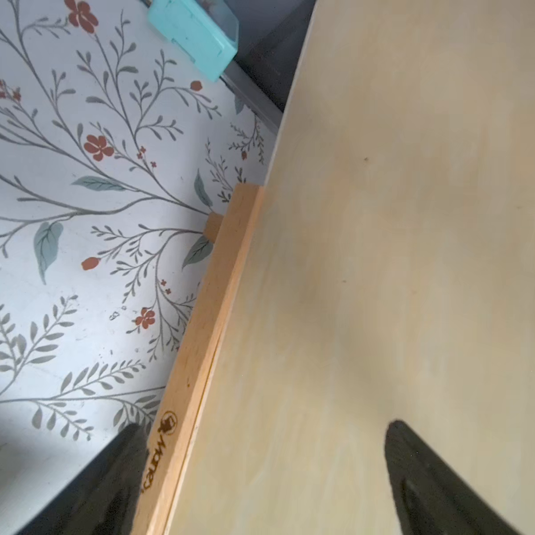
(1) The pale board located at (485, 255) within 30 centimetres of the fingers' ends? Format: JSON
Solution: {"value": true}
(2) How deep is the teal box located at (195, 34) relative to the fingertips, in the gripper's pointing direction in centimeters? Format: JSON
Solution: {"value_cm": 20.0}
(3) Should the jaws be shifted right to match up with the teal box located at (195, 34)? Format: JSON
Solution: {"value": false}
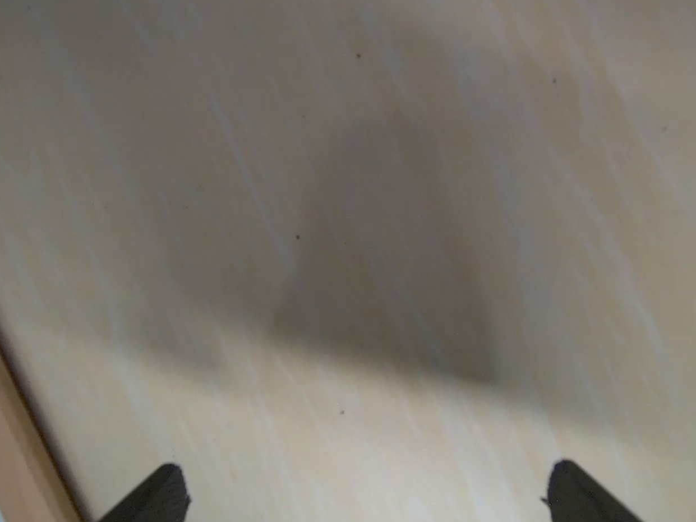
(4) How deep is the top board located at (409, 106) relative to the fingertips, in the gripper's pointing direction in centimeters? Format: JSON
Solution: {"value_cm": 6.1}
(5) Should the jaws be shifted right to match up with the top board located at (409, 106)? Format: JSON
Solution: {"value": true}
